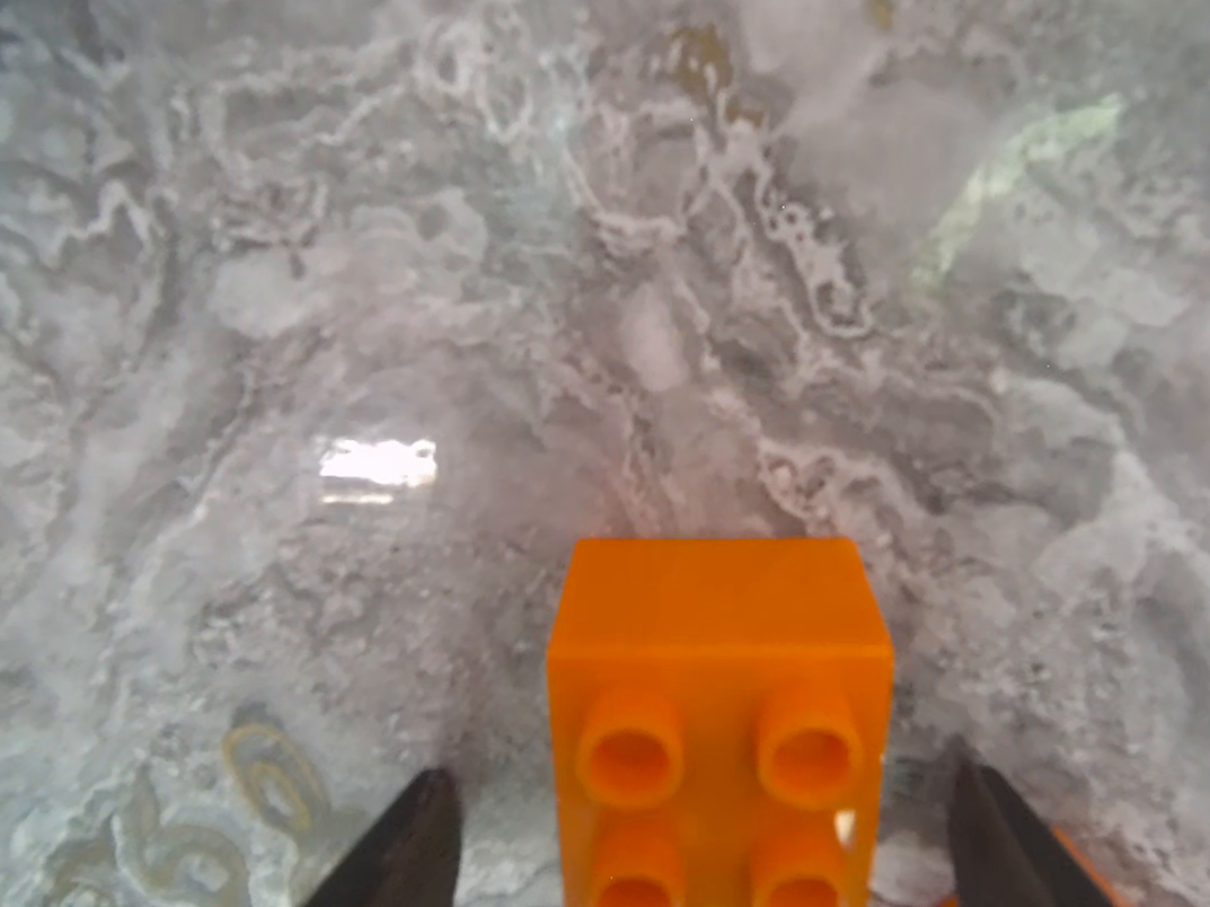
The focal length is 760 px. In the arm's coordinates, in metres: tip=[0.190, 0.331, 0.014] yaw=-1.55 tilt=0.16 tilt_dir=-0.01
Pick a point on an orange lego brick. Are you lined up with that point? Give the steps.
Orange lego brick: at (716, 775)
Spot straight below the gripper: (702, 814)
Error right in the picture ≈ 0.001 m
Error up in the picture ≈ 0.021 m
Picture right, in the arm's axes = (cos(yaw), sin(yaw)) = (cos(-1.55), sin(-1.55)) = (0.021, -1.000)
Picture up, in the arm's axes = (-sin(yaw), cos(yaw)) = (1.000, 0.021)
Move = error right × picture right + error up × picture up = 0.001 × (0.021, -1.000) + 0.021 × (1.000, 0.021) = (0.021, -0.001) m
Target = tip + move = (0.190, 0.331) + (0.021, -0.001) = (0.211, 0.330) m
Distance to move = √(0.021² + (-0.001)²) = 0.021 m
Lined up (within 0.02 m)? 0.021 ≥ 0.02, so no
